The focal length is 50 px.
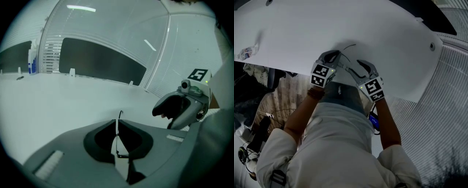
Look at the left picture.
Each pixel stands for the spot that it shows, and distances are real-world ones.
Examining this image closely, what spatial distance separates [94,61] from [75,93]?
26.5 cm

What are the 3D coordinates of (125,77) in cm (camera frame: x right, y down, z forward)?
(9.0, -15.3, 52.3)

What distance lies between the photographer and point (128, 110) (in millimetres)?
226

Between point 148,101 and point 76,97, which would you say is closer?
point 76,97

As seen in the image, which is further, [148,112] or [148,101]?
[148,101]

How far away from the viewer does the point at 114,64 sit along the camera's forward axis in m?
0.412

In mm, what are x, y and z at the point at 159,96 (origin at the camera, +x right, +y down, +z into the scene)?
(572, 41, 619)

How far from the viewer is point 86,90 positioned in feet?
0.804

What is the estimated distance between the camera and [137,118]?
0.631 ft

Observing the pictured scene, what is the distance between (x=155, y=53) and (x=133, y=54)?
381 mm

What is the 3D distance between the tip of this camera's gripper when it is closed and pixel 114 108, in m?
0.097

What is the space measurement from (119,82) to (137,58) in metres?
0.321

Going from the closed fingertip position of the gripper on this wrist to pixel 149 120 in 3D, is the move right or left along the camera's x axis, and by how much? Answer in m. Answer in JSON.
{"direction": "right", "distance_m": 0.132}

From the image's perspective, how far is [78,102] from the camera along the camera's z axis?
0.539 ft

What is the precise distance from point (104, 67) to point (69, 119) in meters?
0.388

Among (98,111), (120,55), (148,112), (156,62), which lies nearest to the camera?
(98,111)

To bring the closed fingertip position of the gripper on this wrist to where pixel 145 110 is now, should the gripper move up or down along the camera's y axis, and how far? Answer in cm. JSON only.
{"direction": "down", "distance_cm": 3.9}

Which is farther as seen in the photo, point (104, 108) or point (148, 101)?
point (148, 101)

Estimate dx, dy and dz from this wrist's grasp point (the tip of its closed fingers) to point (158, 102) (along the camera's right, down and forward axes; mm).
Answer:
(108, -29, 19)

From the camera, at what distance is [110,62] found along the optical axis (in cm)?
39.1

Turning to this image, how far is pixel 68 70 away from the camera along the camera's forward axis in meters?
0.293

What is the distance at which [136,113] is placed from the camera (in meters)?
0.219

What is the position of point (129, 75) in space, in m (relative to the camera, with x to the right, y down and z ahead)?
(0.120, -0.172, 0.524)

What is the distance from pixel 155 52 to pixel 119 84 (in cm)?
67.3

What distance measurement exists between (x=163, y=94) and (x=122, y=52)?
2.231ft

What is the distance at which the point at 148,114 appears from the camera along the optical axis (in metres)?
0.237

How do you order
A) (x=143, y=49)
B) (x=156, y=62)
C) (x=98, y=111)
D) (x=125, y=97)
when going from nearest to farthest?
(x=98, y=111), (x=125, y=97), (x=143, y=49), (x=156, y=62)
